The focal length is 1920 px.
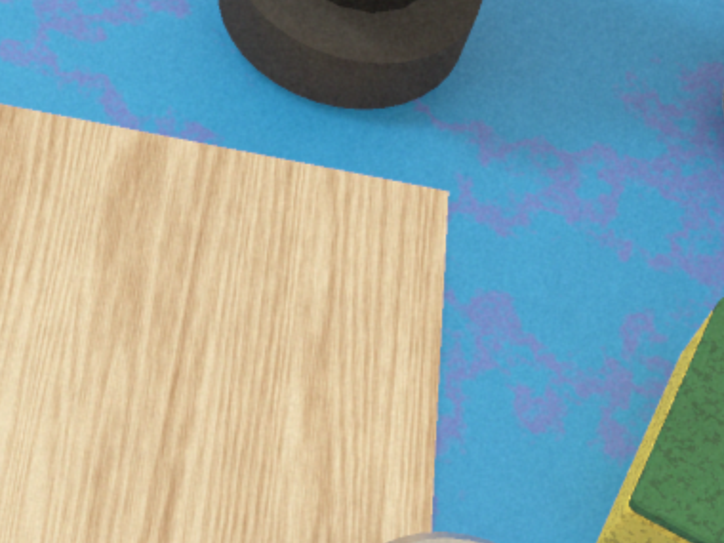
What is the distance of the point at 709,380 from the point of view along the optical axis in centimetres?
63.0

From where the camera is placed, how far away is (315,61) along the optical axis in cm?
68.5

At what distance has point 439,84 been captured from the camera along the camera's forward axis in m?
0.72

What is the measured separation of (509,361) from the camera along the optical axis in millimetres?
664

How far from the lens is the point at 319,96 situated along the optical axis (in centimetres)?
69.9
